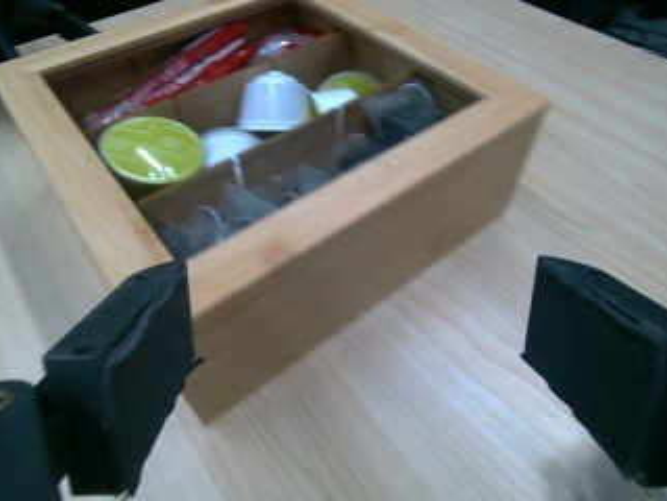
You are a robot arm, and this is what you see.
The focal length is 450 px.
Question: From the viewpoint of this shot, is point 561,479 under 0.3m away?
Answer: Yes.

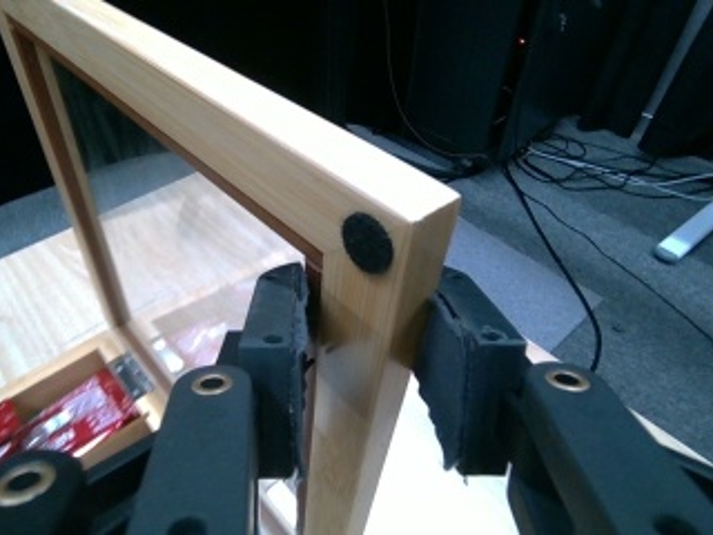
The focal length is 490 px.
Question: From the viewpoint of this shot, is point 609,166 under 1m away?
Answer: No.

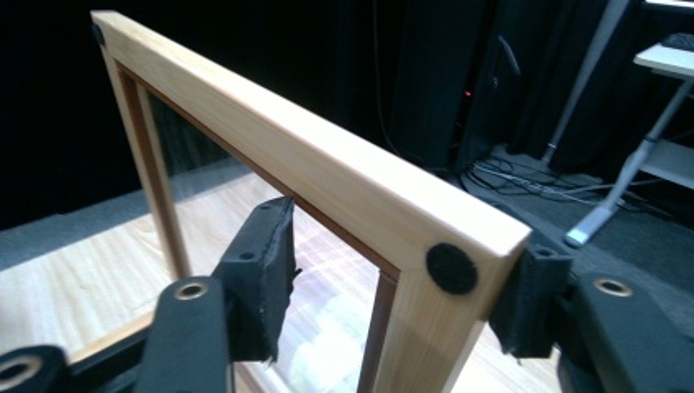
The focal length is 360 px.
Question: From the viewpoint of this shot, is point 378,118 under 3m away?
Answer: Yes.

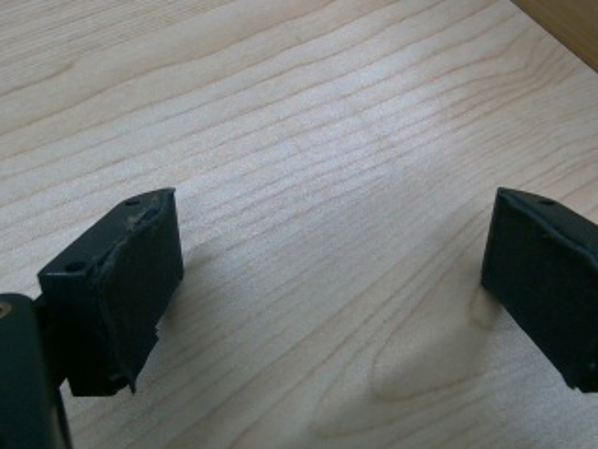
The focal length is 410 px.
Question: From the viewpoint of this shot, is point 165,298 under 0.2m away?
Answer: Yes.

